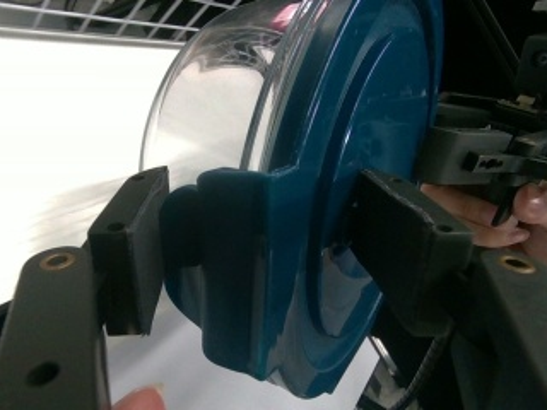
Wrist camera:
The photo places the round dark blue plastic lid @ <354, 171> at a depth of 11.4 cm.
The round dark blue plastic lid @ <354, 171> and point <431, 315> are 4.5 cm apart.
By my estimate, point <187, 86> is 14.4 cm from the camera.
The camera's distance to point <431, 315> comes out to 8.7 cm.
